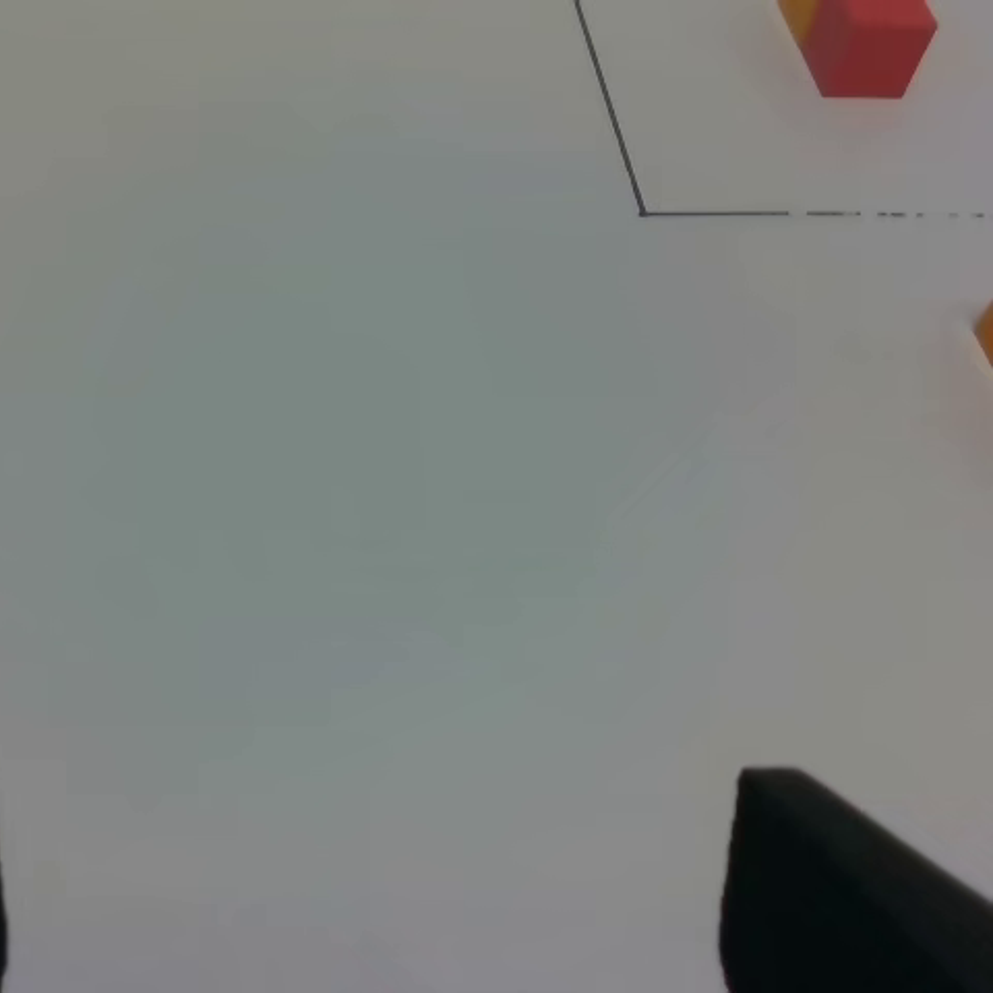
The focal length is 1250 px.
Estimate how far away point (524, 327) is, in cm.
49.3
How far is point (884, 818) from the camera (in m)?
0.374
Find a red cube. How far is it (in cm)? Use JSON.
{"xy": [865, 46], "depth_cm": 59.5}
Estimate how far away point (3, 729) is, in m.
0.367
